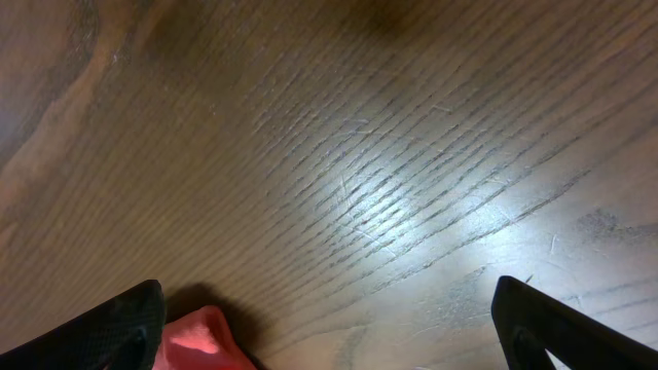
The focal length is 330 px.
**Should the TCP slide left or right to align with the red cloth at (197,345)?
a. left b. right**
a

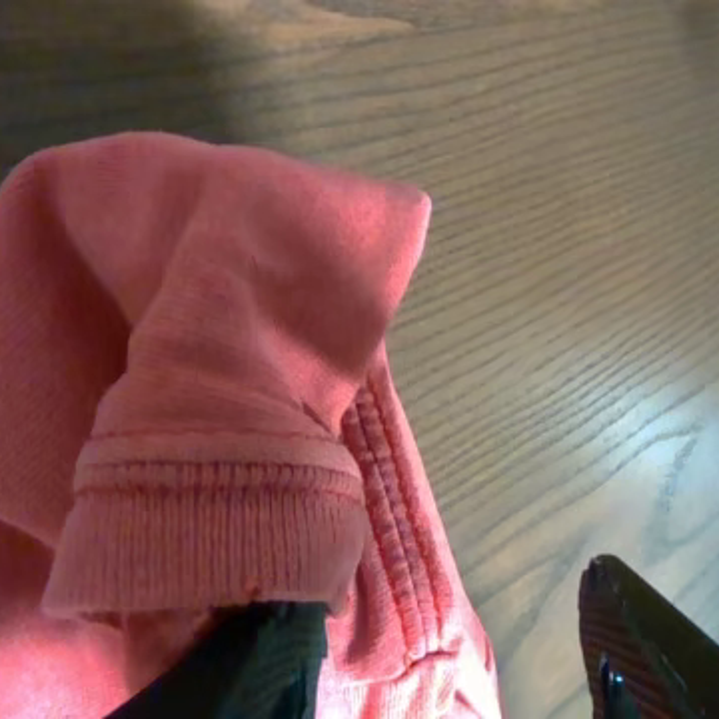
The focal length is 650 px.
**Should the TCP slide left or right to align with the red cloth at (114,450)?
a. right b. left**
b

